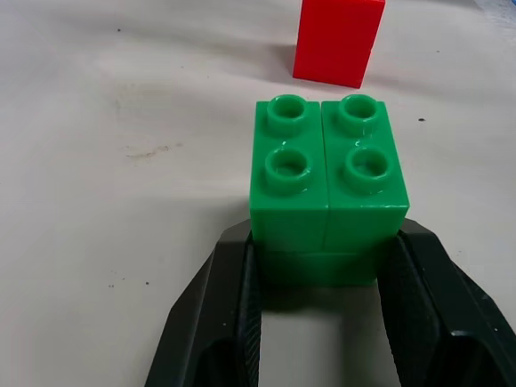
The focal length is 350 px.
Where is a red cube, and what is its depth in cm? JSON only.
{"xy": [338, 40], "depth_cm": 14.2}
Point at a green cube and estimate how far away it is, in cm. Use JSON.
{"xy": [332, 185], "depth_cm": 7.6}
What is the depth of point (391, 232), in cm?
7.8
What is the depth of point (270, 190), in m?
0.075
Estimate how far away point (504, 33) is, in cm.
21.2
